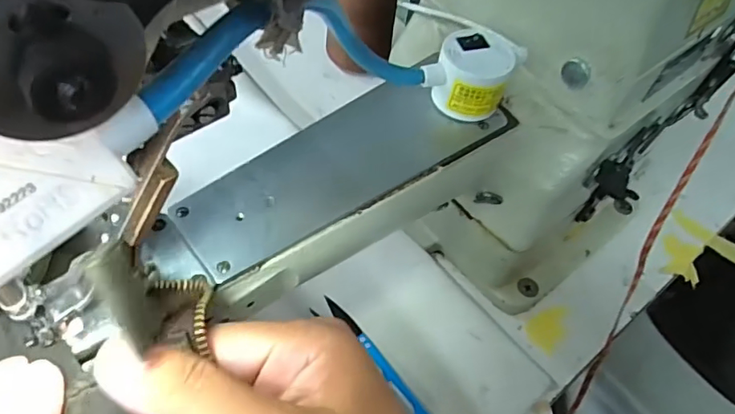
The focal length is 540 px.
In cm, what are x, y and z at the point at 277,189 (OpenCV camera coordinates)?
(-4.0, -0.8, 24.3)

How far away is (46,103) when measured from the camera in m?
0.08

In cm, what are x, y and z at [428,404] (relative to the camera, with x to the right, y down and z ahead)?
(3.7, 11.9, 32.8)

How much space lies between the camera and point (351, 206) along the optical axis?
0.802 feet

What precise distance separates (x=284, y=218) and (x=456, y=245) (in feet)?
0.62

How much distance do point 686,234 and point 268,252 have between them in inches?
14.58

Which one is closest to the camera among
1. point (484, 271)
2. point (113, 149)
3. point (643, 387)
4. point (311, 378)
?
point (113, 149)

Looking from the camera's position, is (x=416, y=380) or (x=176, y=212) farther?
(x=416, y=380)

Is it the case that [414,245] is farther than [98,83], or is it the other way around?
[414,245]

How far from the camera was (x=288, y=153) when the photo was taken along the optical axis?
0.834 feet

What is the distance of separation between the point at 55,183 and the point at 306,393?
11.2 centimetres

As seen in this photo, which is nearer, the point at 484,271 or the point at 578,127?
the point at 578,127

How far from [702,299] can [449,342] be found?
0.34 metres

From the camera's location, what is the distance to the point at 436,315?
36.2 cm

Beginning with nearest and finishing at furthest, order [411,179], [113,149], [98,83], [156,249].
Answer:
1. [98,83]
2. [113,149]
3. [156,249]
4. [411,179]

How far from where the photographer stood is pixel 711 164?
48.3cm

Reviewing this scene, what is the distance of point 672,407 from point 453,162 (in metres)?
0.47

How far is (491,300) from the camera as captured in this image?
39.4 centimetres

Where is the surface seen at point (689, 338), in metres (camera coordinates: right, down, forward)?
(0.347, 0.142, 0.585)

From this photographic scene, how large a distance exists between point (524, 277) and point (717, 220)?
189 mm

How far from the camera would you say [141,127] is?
112 millimetres

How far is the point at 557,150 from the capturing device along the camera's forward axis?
11.32 inches

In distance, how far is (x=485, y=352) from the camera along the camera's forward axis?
1.146 ft
